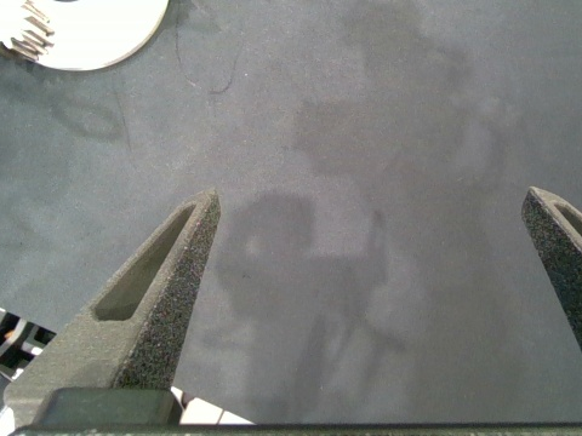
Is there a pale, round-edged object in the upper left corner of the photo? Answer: Yes, there is.
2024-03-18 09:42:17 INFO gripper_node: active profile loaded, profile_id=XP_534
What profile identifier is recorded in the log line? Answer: The recorded profile identifier is XP_534.
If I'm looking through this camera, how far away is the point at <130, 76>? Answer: I'd estimate 30.1cm.
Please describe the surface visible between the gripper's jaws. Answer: It is a flat, dark grey surface with shadows cast across it.
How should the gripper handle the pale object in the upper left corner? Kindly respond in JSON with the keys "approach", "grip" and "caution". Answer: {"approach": "Move toward the upper left until the whole object is in view.", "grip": "Close the jaws gently on opposite sides of its rim.", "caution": "Avoid pressing on the toothed part near its edge."}
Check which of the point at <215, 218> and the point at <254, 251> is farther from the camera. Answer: The point at <254, 251> lies farther out.
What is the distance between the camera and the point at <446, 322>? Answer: Its depth is about 31.6cm.
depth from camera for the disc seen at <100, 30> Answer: The camera is 29.2cm from the disc seen at <100, 30>.
